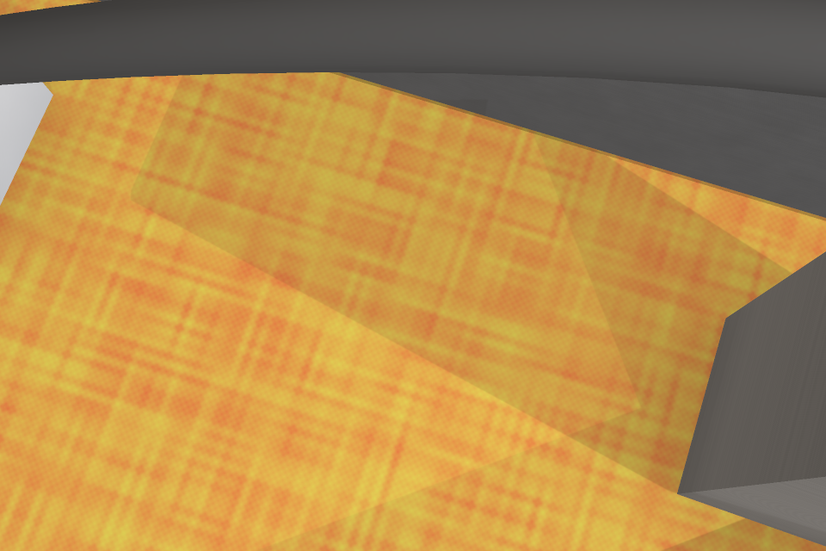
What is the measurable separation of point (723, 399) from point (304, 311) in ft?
0.434

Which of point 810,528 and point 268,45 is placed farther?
point 810,528

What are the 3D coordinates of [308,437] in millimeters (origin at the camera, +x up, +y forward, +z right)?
(-51, 305, -33)

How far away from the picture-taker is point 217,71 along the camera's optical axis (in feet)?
0.530

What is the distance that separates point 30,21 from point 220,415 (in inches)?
6.19

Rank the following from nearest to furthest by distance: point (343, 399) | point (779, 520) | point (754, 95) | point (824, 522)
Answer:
point (824, 522), point (779, 520), point (343, 399), point (754, 95)

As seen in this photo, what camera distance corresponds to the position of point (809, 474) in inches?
7.81

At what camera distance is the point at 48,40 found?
0.175m

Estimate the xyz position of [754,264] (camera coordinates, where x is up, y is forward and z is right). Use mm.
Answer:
(4, 318, 112)

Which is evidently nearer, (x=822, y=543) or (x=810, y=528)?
(x=810, y=528)

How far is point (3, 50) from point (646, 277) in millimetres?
209

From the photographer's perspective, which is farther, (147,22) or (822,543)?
(822,543)

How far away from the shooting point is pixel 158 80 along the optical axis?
336 mm

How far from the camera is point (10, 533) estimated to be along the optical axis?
0.978ft

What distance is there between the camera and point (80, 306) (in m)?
0.316

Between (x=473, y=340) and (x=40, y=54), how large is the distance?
172mm

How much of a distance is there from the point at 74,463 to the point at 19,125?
0.365 feet

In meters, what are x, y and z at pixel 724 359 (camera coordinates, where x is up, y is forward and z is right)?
(-0.026, 0.296, 0.095)

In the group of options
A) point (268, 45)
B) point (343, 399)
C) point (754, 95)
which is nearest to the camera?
point (268, 45)

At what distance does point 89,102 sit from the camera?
33.4 centimetres

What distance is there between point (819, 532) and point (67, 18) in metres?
0.231

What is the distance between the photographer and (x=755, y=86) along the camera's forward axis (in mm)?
126

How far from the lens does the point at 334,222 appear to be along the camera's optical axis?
0.323 m
